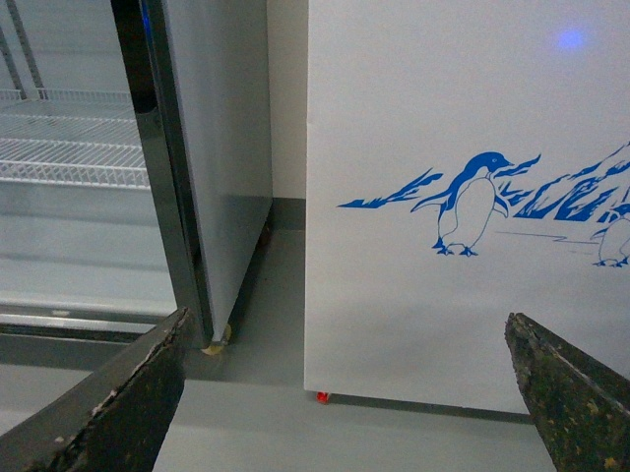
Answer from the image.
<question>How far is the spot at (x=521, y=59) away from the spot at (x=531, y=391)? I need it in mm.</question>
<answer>314</answer>
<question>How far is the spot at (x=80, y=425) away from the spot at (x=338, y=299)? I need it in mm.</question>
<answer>415</answer>
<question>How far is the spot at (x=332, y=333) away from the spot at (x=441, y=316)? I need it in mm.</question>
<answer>140</answer>
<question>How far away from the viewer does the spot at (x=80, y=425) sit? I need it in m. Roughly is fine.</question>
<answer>0.06</answer>
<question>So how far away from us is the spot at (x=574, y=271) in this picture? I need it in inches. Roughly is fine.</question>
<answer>16</answer>
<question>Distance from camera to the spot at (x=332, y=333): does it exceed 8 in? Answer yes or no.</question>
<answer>Yes</answer>
